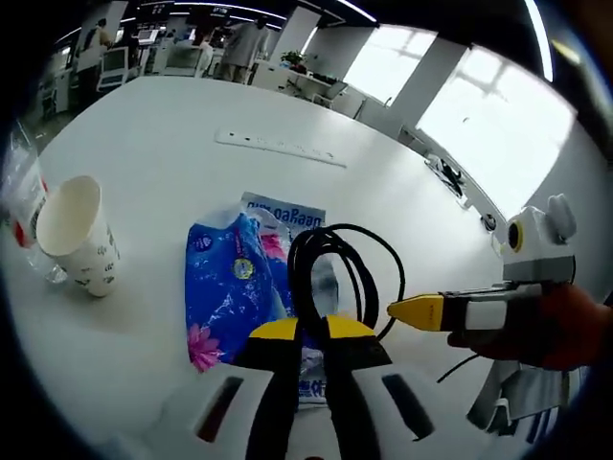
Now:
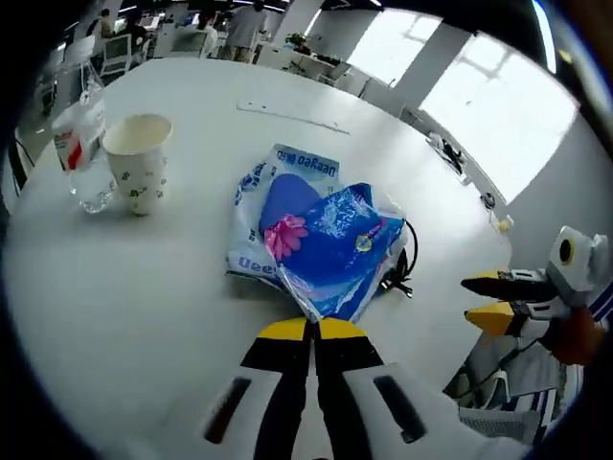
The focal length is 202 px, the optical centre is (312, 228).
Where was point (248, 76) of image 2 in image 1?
[236, 99]
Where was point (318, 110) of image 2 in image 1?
[310, 138]
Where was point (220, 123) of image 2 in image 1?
[192, 162]
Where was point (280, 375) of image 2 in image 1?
on the gripper
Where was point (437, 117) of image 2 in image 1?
[434, 136]
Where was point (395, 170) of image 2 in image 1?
[396, 208]
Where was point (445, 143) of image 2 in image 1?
[444, 164]
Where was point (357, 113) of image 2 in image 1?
[352, 139]
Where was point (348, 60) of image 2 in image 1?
[344, 79]
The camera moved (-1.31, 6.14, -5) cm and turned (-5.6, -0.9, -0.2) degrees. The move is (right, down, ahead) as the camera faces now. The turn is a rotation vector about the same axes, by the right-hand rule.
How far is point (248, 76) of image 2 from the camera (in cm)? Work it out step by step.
Match in image 1: (236, 99)
Lens distortion: too large to triangulate
Estimated depth ~ 52.1 cm
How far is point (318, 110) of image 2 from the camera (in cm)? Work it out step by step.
Match in image 1: (310, 138)
Lens distortion: too large to triangulate
Estimated depth ~ 50.9 cm
